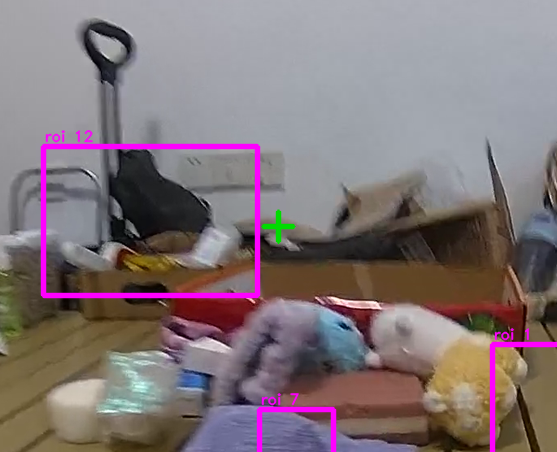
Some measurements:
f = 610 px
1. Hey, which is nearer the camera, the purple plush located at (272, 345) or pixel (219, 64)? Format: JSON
{"estimate": "purple plush located at (272, 345)"}
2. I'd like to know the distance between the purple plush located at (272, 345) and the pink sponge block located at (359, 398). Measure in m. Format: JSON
{"estimate_m": 0.067}
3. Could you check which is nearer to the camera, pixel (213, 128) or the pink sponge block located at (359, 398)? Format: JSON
{"estimate": "pink sponge block located at (359, 398)"}
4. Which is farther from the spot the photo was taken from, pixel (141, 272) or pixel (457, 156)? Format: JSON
{"estimate": "pixel (457, 156)"}
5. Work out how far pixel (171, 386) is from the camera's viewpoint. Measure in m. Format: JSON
{"estimate_m": 0.381}
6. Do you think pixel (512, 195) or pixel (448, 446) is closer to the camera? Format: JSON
{"estimate": "pixel (448, 446)"}
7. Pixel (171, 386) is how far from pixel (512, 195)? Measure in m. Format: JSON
{"estimate_m": 1.019}
